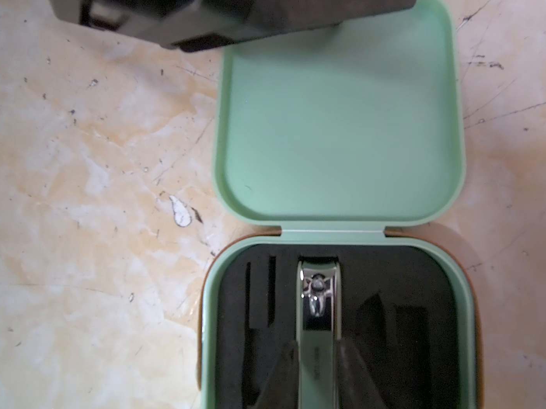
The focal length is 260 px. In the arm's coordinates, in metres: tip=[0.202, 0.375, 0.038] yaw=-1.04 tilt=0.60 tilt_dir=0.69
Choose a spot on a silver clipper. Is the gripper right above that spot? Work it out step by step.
Silver clipper: pixel (318, 309)
Going straight down, the gripper lands at: (318, 349)
Offset right in the image ≈ 0.001 m
Offset up in the image ≈ 0.016 m
Image right, in the arm's axes = (cos(yaw), sin(yaw)) = (cos(-1.04), sin(-1.04)) = (0.506, -0.862)
Image up, in the arm's axes = (-sin(yaw), cos(yaw)) = (0.862, 0.506)
Move = offset right × image right + offset up × image up = 0.001 × (0.506, -0.862) + 0.016 × (0.862, 0.506) = (0.014, 0.007) m
New position = tip + move = (0.202, 0.375) + (0.014, 0.007) = (0.216, 0.382) m
Length of the move = √(0.014² + 0.007²) = 0.016 m
Lined up (within 0.02 m)? 0.016 < 0.02, so yes
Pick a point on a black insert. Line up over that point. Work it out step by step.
Black insert: pixel (383, 276)
Going straight down, the gripper lands at: (318, 349)
Offset right in the image ≈ 0.028 m
Offset up in the image ≈ 0.029 m
Image right, in the arm's axes = (cos(yaw), sin(yaw)) = (cos(-1.04), sin(-1.04)) = (0.506, -0.862)
Image up, in the arm's axes = (-sin(yaw), cos(yaw)) = (0.862, 0.506)
Move = offset right × image right + offset up × image up = 0.028 × (0.506, -0.862) + 0.029 × (0.862, 0.506) = (0.039, -0.009) m
New position = tip + move = (0.202, 0.375) + (0.039, -0.009) = (0.241, 0.366) m
Length of the move = √(0.039² + (-0.009)²) = 0.040 m
Already lined up (within 0.02 m)? 0.040 ≥ 0.02, so no
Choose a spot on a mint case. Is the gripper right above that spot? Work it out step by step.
Mint case: pixel (464, 329)
Going straight down, the gripper lands at: (318, 349)
Offset right in the image ≈ 0.061 m
Offset up in the image ≈ 0.008 m
Image right, in the arm's axes = (cos(yaw), sin(yaw)) = (cos(-1.04), sin(-1.04)) = (0.506, -0.862)
Image up, in the arm's axes = (-sin(yaw), cos(yaw)) = (0.862, 0.506)
Move = offset right × image right + offset up × image up = 0.061 × (0.506, -0.862) + 0.008 × (0.862, 0.506) = (0.038, -0.049) m
New position = tip + move = (0.202, 0.375) + (0.038, -0.049) = (0.240, 0.326) m
Length of the move = √(0.038² + (-0.049)²) = 0.062 m
Lined up (within 0.02 m)? 0.062 ≥ 0.02, so no
